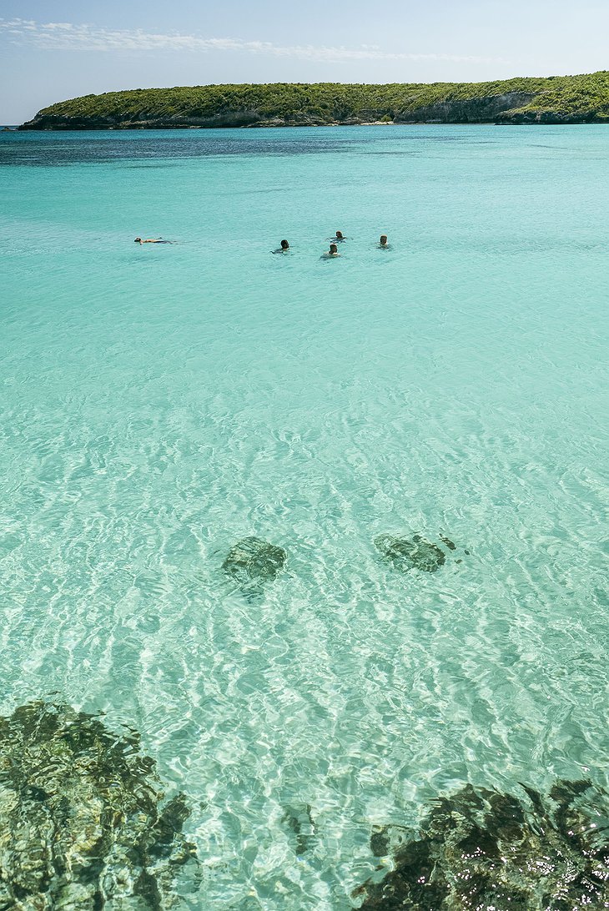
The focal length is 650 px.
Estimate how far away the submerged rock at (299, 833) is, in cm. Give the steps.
Endpoints: (289, 805), (303, 855)
Real size ≈ 36.0 cm
Size in the image = √((303 − 289)² + (855 − 805)²) = 52 px
Depth = focal length × real size / size in the image = 650 × 36.0 / 52 = 450.0 cm
